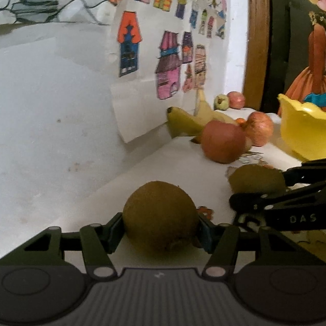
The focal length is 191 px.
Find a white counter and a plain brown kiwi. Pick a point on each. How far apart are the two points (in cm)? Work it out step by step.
White counter: pixel (184, 156), depth ≈ 28.5 cm
Plain brown kiwi: pixel (160, 218), depth ≈ 11.5 cm
Offset across the image ≈ 6.1 cm
Depth offset = 28.5 - 11.5 = 17.0 cm
Distance = sqrt(offset across the image^2 + depth offset^2) = sqrt(6.1^2 + 17.0^2) = 18.1 cm
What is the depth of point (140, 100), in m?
0.227
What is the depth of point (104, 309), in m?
0.040
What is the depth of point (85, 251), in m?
0.072
